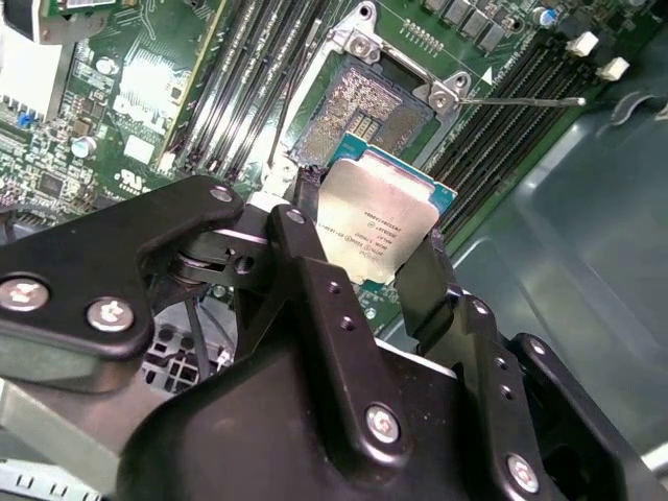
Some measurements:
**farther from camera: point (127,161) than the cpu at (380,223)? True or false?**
true

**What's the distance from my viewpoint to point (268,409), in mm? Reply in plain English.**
The camera sees point (268,409) at a depth of 62 millimetres.

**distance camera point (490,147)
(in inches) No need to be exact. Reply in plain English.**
The distance from the camera to point (490,147) is 9 inches.

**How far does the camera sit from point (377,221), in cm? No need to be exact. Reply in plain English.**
Point (377,221) sits 15 centimetres from the camera.

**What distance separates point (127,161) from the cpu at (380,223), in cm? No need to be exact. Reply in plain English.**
The segment joining point (127,161) and the cpu at (380,223) has a length of 15 centimetres.

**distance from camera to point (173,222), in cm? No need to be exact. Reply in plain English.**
The camera sees point (173,222) at a depth of 9 centimetres.

